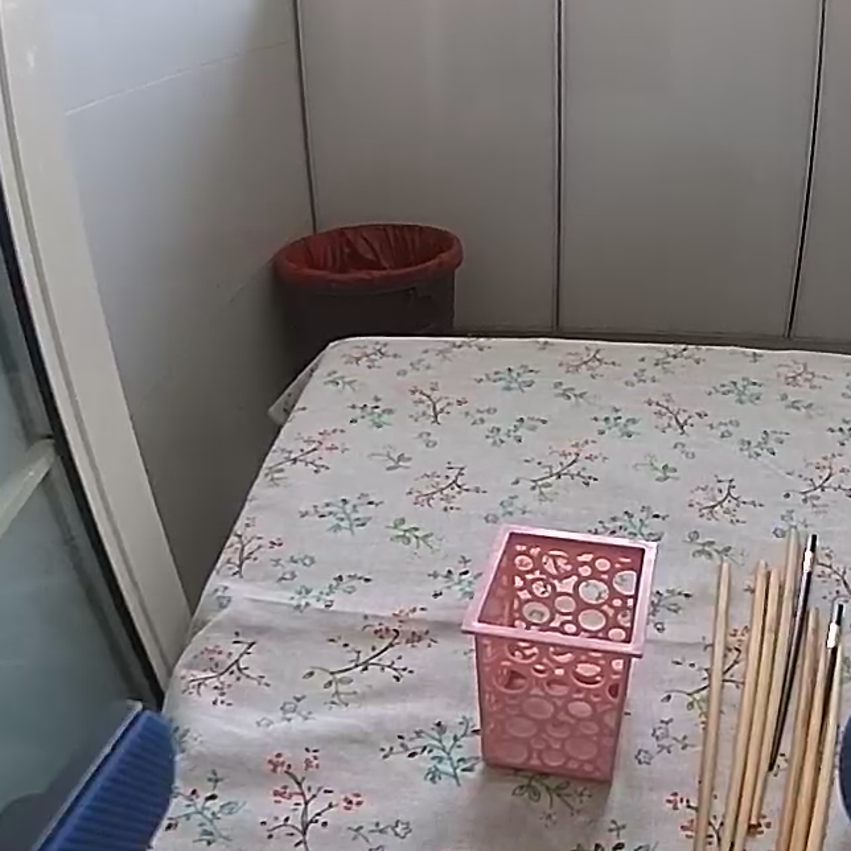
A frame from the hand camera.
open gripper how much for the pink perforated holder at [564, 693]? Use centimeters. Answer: About 6.8 centimeters.
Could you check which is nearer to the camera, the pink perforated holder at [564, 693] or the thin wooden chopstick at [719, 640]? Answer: the pink perforated holder
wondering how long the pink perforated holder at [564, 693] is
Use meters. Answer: Approximately 0.119 meters.
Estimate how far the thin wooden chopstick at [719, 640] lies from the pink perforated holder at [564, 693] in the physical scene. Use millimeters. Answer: roughly 141 millimeters
